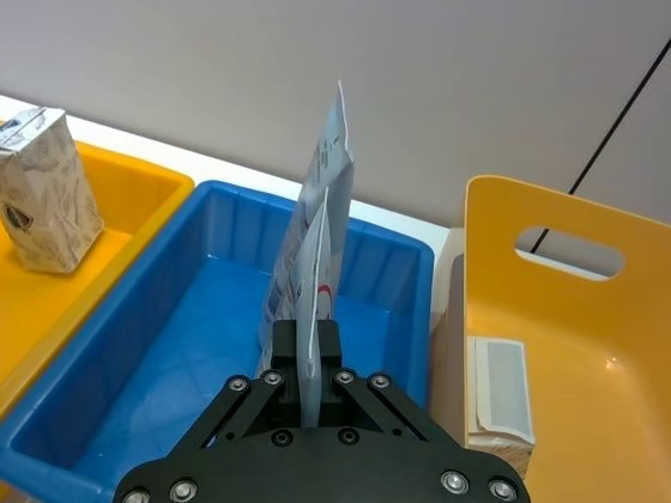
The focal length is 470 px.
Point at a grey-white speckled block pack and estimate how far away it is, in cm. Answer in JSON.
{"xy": [37, 189], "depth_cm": 29.2}
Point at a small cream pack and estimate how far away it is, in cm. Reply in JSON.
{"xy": [500, 388], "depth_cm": 21.1}
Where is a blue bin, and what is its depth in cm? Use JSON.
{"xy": [181, 352], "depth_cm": 31.5}
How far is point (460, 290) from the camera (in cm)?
25.1
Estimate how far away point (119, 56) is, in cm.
48.6
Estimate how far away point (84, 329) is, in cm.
23.2
